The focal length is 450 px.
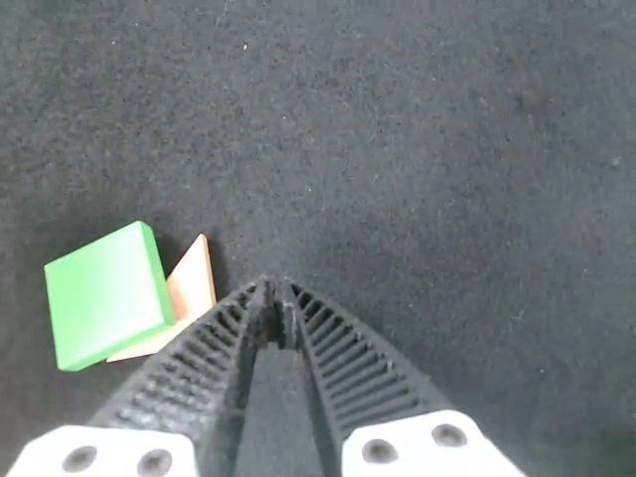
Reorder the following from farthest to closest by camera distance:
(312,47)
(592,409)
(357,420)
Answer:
(312,47) → (592,409) → (357,420)

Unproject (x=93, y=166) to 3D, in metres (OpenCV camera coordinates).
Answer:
(-0.075, -0.022, 0.157)

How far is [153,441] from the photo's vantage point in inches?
2.86

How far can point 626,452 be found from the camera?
5.41 inches

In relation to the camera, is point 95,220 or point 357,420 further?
point 95,220

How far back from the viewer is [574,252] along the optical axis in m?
0.149

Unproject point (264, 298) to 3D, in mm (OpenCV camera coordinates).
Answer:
(-12, 17, 117)

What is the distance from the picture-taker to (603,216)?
15.1cm

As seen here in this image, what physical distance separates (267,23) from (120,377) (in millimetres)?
132

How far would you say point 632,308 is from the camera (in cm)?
14.5

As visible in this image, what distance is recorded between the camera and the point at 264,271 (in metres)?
0.149

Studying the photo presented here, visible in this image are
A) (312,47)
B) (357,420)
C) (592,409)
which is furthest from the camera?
(312,47)

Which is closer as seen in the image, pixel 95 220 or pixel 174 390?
pixel 174 390

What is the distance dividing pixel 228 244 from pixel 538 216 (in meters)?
0.104

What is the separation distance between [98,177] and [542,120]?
15.4 cm

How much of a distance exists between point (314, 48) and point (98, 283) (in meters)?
0.108

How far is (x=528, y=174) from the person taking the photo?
15.4 cm

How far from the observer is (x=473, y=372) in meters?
0.143

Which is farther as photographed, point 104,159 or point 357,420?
point 104,159

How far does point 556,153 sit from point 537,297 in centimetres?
5.0

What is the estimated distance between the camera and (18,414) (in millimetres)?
143

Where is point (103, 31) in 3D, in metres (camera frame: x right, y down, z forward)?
(-0.076, -0.073, 0.166)

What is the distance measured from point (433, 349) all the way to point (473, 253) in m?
0.034
